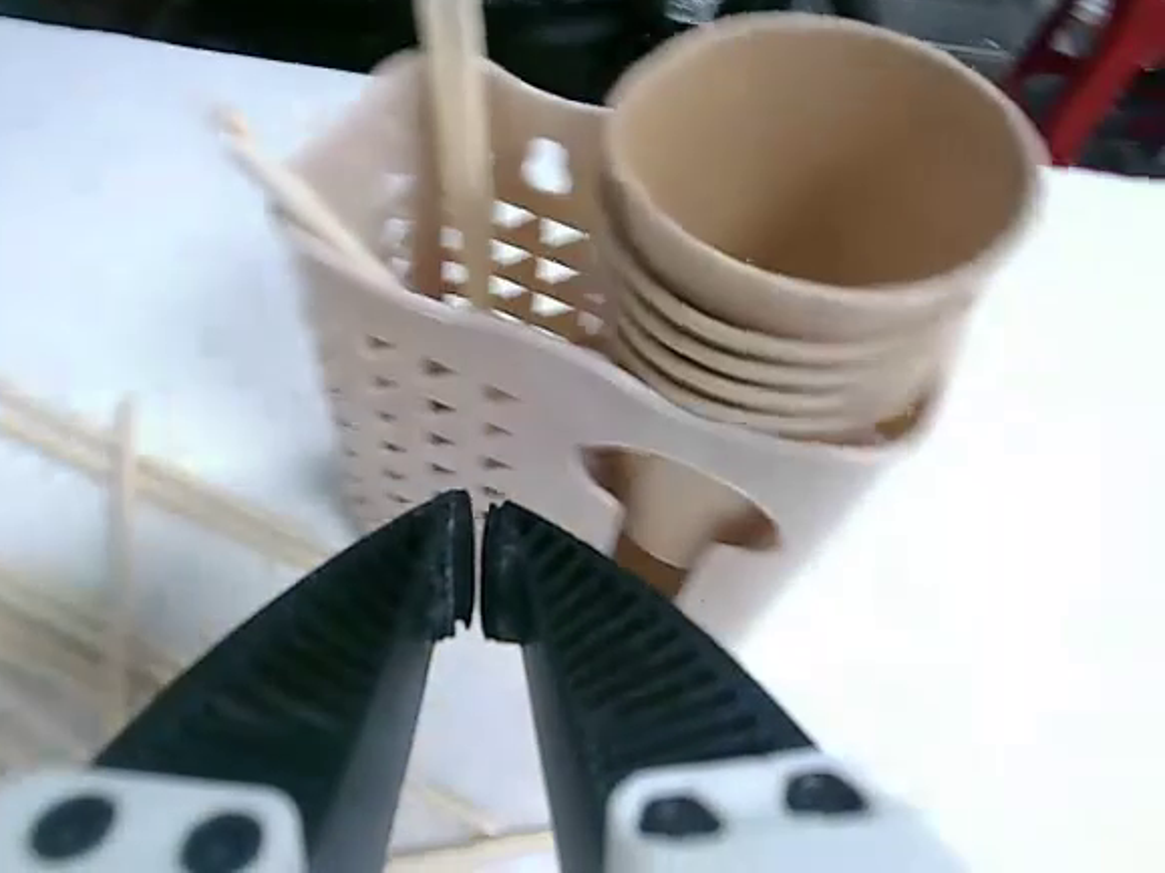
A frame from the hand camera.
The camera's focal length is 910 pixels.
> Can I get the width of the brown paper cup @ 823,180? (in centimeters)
6.7 centimeters
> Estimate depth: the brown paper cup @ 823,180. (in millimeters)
186 millimeters
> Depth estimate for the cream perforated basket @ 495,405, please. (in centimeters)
20.1 centimeters
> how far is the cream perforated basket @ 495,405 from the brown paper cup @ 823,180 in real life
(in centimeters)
8.2 centimeters
